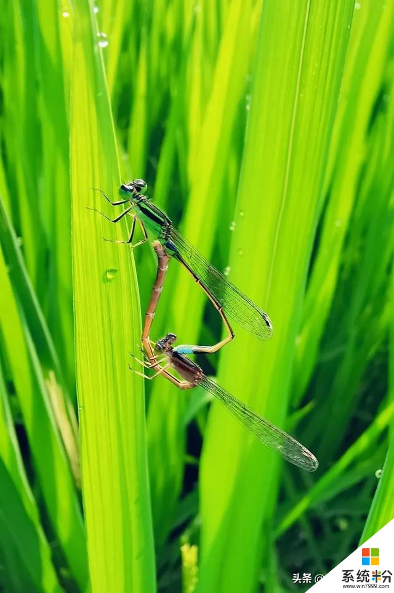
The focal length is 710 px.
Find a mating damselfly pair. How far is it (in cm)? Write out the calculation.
Pixel: (223, 305)
Opposite edges: (124, 184), (309, 470)
Apparent span = √((309 − 124)² + (470 − 184)²) = 341 px
Physical span ≈ 3.5 cm
Depth = focal length × physical span ÷ apparent span = 710 × 3.5 ÷ 341 = 7.3 cm
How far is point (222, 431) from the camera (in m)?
0.072
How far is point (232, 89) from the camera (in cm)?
7.5
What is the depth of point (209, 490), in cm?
7.3
